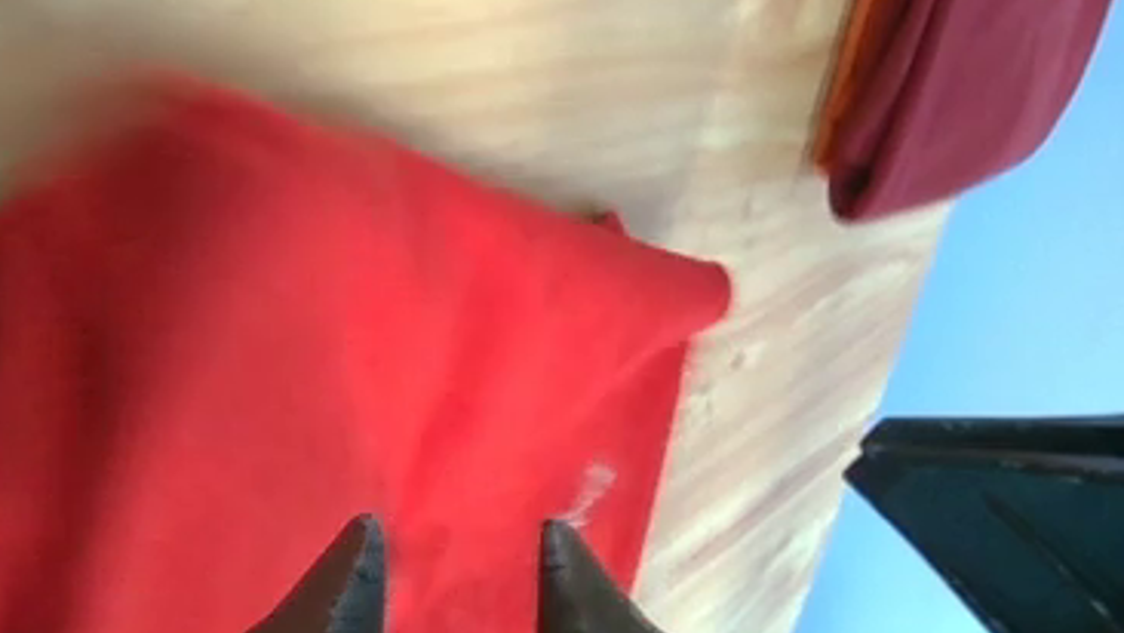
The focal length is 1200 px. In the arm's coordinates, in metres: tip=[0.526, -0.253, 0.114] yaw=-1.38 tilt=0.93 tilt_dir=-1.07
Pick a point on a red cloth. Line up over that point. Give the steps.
Red cloth: pixel (115, 401)
Where the gripper would land: (79, 336)
Error right in the picture: about 0.000 m
Error up in the picture: about -0.009 m
Picture right, in the arm's axes = (cos(yaw), sin(yaw)) = (cos(-1.38), sin(-1.38)) = (0.190, -0.982)
Picture up, in the arm's axes = (-sin(yaw), cos(yaw)) = (0.982, 0.190)
Move = error right * picture right + error up * picture up = 0.000 * (0.190, -0.982) + (-0.009) * (0.982, 0.190) = (-0.009, -0.002) m
New position = tip + move = (0.526, -0.253) + (-0.009, -0.002) = (0.517, -0.255) m
Distance to move = sqrt((-0.009)^2 + (-0.002)^2) = 0.009 m
Lined up before moving (within 0.02 m)? 0.009 < 0.02, so yes
